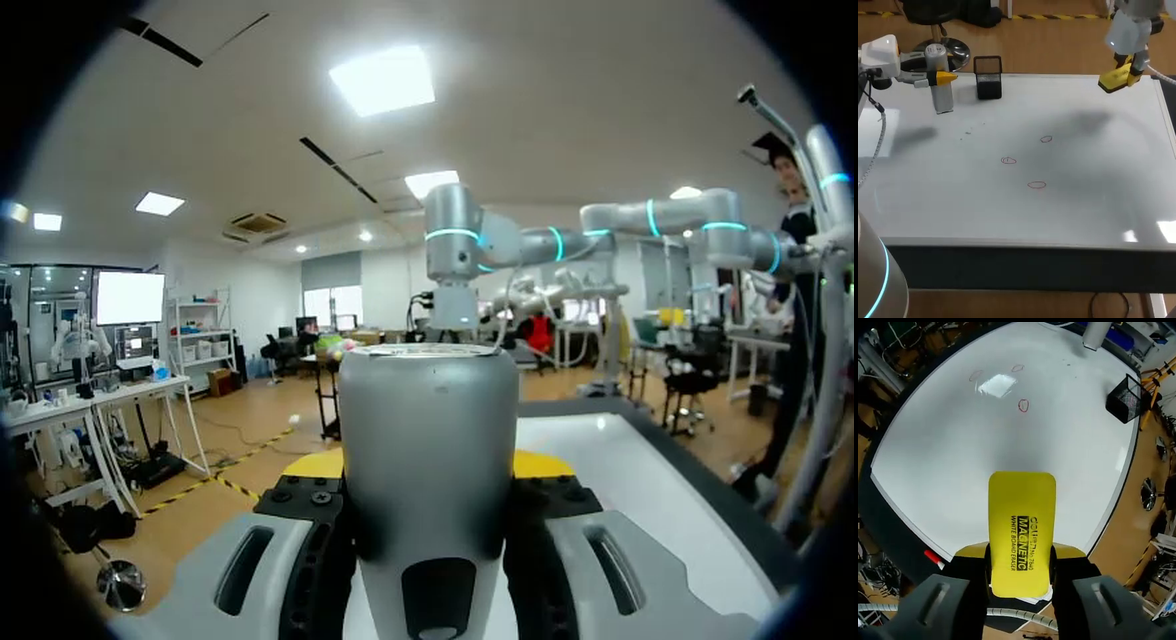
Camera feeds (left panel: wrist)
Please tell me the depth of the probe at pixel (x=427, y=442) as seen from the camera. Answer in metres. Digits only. 0.06
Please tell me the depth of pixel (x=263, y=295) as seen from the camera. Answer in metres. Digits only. 4.81
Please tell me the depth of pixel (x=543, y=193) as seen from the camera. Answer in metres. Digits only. 3.32
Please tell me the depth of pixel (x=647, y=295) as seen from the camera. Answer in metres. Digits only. 4.00
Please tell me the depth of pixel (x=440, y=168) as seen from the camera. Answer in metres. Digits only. 2.74
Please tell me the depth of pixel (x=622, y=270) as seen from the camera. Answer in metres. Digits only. 4.07
